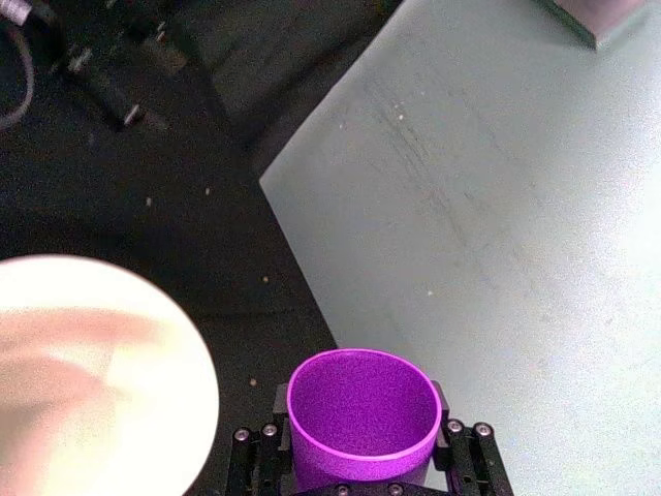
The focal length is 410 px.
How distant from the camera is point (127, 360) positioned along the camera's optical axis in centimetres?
24.9

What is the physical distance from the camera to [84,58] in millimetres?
271

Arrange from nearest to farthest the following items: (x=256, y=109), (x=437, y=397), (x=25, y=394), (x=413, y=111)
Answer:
(x=437, y=397)
(x=25, y=394)
(x=413, y=111)
(x=256, y=109)

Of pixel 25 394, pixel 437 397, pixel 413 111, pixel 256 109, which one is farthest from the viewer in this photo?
pixel 256 109

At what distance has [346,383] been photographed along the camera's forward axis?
0.532 ft

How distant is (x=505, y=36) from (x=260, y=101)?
488mm

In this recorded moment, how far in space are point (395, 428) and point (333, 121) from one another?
2.714 feet

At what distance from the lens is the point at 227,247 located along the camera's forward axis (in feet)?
1.467

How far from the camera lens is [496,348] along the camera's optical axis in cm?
66.6

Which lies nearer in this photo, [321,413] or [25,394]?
[321,413]

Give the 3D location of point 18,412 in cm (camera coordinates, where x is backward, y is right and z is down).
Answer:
(-21.4, -16.5, 8.7)

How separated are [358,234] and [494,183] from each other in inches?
10.87

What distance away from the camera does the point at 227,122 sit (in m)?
0.637

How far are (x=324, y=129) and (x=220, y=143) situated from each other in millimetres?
388

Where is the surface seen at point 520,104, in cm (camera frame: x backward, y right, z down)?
(-68.5, 32.3, -24.4)

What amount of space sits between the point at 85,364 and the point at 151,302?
0.060 meters

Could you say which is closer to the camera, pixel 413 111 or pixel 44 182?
pixel 44 182

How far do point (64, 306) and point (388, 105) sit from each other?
0.737 m

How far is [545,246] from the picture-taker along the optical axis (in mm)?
641

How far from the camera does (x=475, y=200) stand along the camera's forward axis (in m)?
0.709

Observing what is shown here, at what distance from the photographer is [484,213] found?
699 millimetres

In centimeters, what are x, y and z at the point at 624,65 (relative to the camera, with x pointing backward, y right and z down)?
(-60.8, 44.4, -27.6)

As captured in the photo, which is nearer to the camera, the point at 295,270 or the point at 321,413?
the point at 321,413
